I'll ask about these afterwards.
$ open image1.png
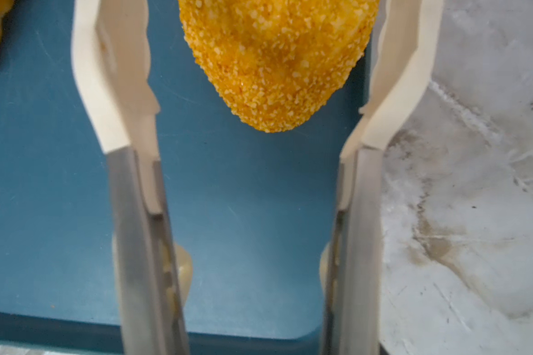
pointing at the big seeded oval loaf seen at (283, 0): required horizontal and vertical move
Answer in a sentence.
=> Centering the claw on the big seeded oval loaf seen at (283, 0) means moving it 0.4in right and 3.3in up.
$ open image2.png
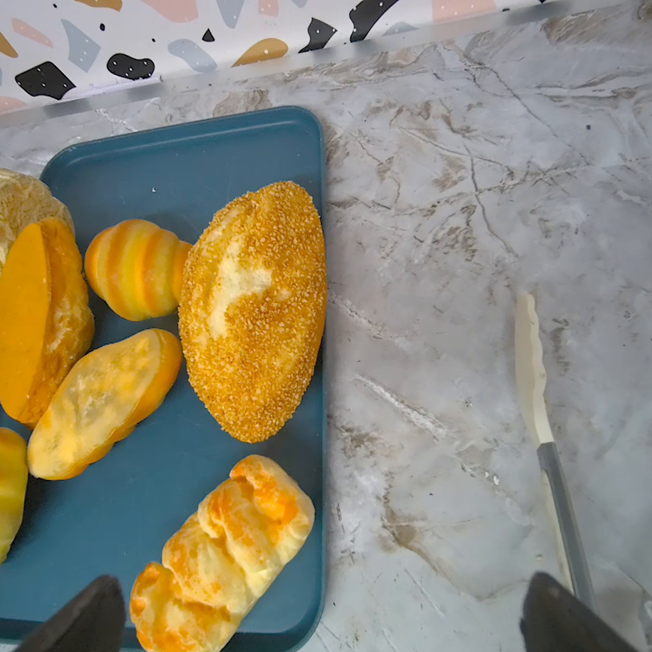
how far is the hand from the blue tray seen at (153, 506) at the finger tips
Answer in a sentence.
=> Distance from the claw tips to the blue tray seen at (153, 506) is estimated at 8.7in.
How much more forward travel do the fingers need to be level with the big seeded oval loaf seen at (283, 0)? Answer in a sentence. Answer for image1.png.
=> Only counting the approach direction, the big seeded oval loaf seen at (283, 0) is forward of the fingertip plane by 2.4in.
